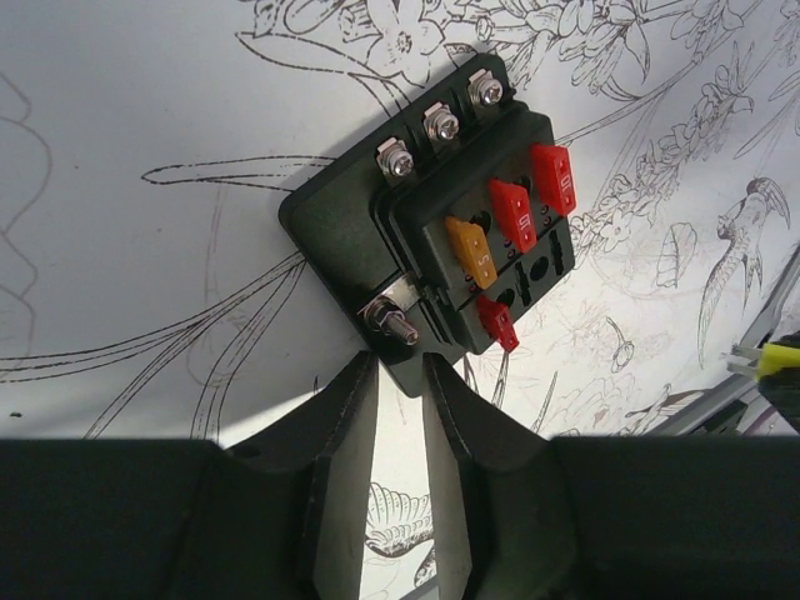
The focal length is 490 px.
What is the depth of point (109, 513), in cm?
3.3
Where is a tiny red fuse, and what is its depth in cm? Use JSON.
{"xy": [509, 196], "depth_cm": 11.4}
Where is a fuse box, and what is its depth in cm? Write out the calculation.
Position in the image: (431, 230)
Opposite edges: (346, 312), (565, 150)
Apparent size = √((565 − 346)² + (312 − 150)²) = 272 px
Actual size ≈ 6.9 cm
Distance = focal length × actual size / apparent size = 490 × 6.9 / 272 = 12.4 cm
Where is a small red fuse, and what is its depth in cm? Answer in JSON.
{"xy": [551, 159], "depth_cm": 11.8}
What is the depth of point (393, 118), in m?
0.12
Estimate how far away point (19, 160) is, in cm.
8.3
